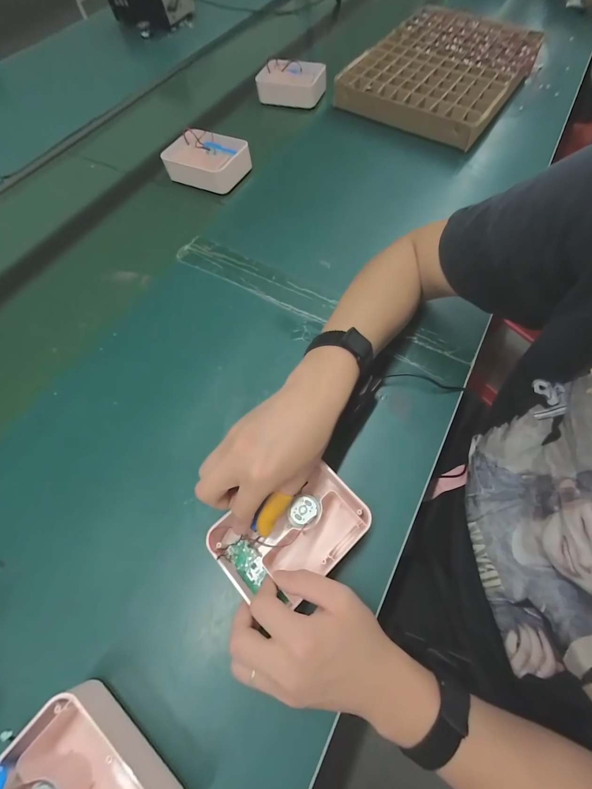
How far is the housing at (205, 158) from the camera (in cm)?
62.0
